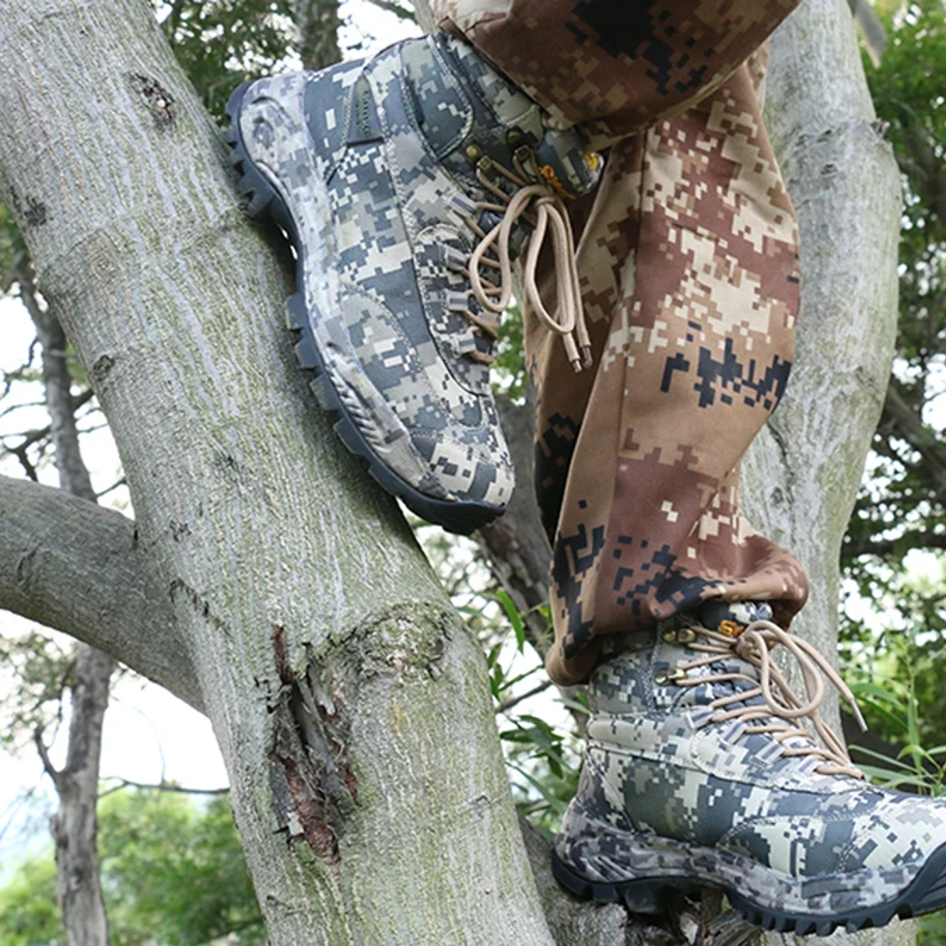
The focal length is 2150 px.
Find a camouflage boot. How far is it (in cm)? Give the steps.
Location: (412, 253)
Endpoints: (382, 52), (458, 531)
Span in the image = √((458 - 382)² + (531 - 52)²) = 485 px
Physical span ≈ 30.8 cm
Depth = focal length · physical span / span in the image = 2150 · 30.8 / 485 = 136.5 cm
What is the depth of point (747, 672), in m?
1.404
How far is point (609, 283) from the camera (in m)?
1.459
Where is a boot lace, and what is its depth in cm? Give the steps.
Location: (539, 237)
Endpoints: (491, 158), (575, 368)
Span in the image = √((575 - 491)² + (368 - 158)²) = 226 px
Physical span ≈ 14.6 cm
Depth = focal length · physical span / span in the image = 2150 · 14.6 / 226 = 138.9 cm
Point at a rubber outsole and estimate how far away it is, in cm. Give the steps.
Location: (309, 350)
Endpoints: (226, 111), (452, 531)
Span in the image = √((452 - 226)² + (531 - 111)²) = 477 px
Physical span ≈ 29.7 cm
Depth = focal length · physical span / span in the image = 2150 · 29.7 / 477 = 133.9 cm
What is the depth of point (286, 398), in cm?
132.7
